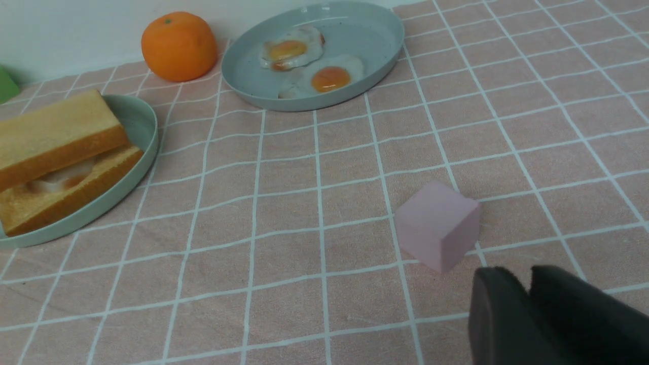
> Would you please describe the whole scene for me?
Two greenish-grey dishes sit on a surface marked with a pale grid, one holding what look like fried eggs and the other a sandwich made with toasted bread. A round orange object sits near the back, and a pale pink cube lies on the right side. Part of a dark gripper is visible at the lower right, and a bit of something green shows at the left edge.
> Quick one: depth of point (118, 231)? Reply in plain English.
In camera coordinates, point (118, 231) has a depth of 0.350 m.
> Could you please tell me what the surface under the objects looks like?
It is a brownish-pink surface with a grid of pale lines across it.
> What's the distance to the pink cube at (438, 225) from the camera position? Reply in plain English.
Along the camera's viewing axis, the pink cube at (438, 225) is 0.252 m out.
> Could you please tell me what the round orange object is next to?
The round orange object is next to the dish that holds what look like fried eggs.
